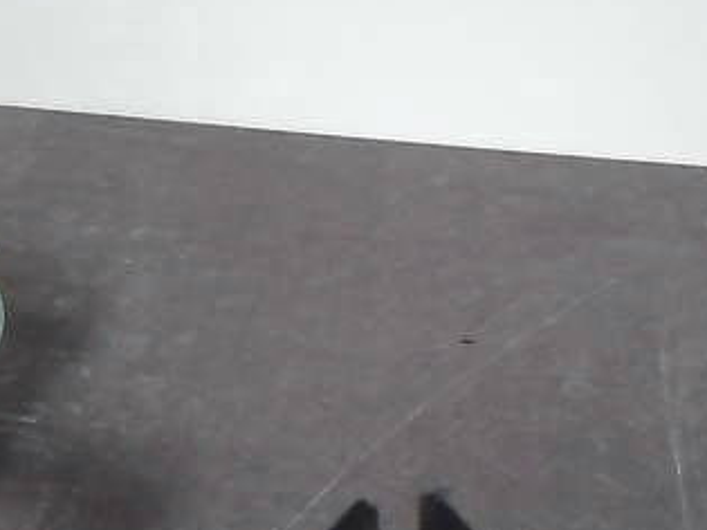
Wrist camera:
> From the camera's point of view, is pixel (x=306, y=329) or pixel (x=288, y=180) farther away?
Pixel (x=288, y=180).
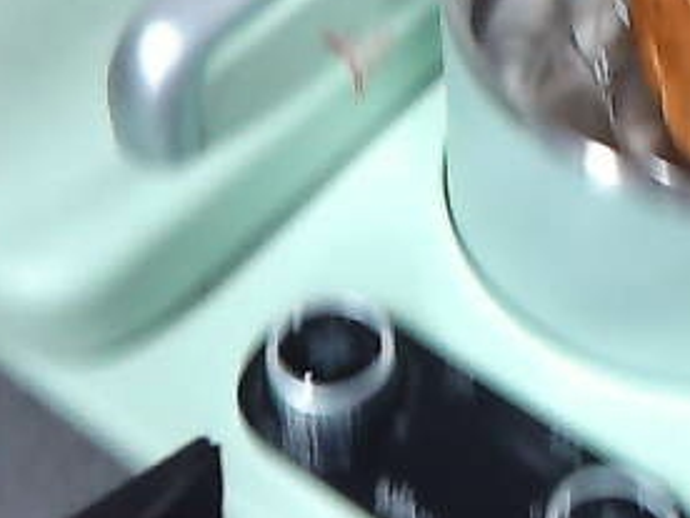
> From the camera's point of view, is pixel (x=273, y=449) or pixel (x=113, y=481) farther away?
Pixel (x=113, y=481).
